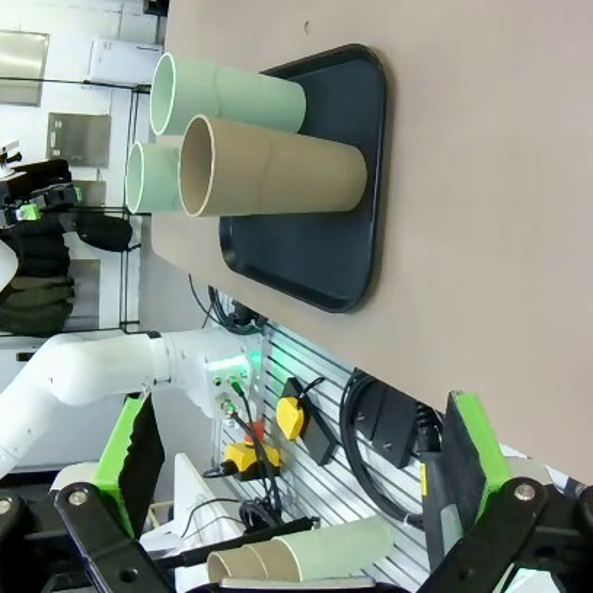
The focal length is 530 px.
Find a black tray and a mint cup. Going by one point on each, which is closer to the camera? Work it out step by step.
Black tray: at (316, 258), depth ≈ 56.3 cm
Mint cup: at (190, 86), depth ≈ 49.2 cm
Comparison: 49.2 < 56.3
Closer to the camera: mint cup
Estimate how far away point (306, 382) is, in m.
0.85
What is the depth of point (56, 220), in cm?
374.9
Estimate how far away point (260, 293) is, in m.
0.68
